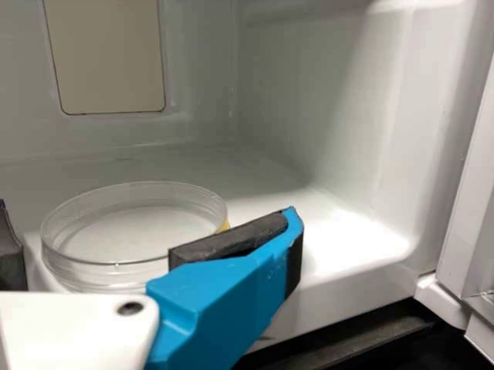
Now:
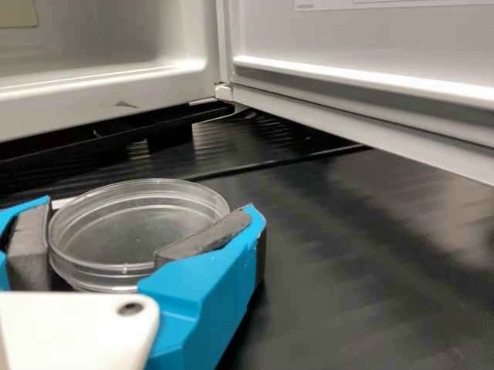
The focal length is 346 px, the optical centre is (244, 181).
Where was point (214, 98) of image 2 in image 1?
[411, 297]
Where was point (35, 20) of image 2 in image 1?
[162, 104]
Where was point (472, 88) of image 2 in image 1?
out of view
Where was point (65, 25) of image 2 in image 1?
[198, 107]
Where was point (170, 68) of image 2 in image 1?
[343, 247]
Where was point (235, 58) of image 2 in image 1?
out of view
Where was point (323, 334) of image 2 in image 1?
out of view
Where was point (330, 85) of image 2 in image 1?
out of view
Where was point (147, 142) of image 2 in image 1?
out of view
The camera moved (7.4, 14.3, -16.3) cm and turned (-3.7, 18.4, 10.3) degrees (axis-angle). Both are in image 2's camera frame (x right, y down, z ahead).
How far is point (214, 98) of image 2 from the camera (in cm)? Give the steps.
Same point in image 1: (411, 297)
Lens distortion: small
With the camera's turn undone = (411, 297) rotated by (3.7, -18.4, -10.3) degrees = (301, 244)
Parallax in y = 244 − 98 = 146 px
Pixels from centre = 244 − 181 = 63 px
Depth = (focal length × move down − pixels from centre × move ahead) ÷ parallax = (346 × 14.3 − 63 × (-16.3)) ÷ 146 = (4947.8 − (-1026.9)) ÷ 146 = 5974.7 ÷ 146 = 40.9 cm
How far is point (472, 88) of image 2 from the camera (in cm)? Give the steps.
Same point in image 1: out of view, so can't triangulate
Estimated depth ≈ 16.5 cm
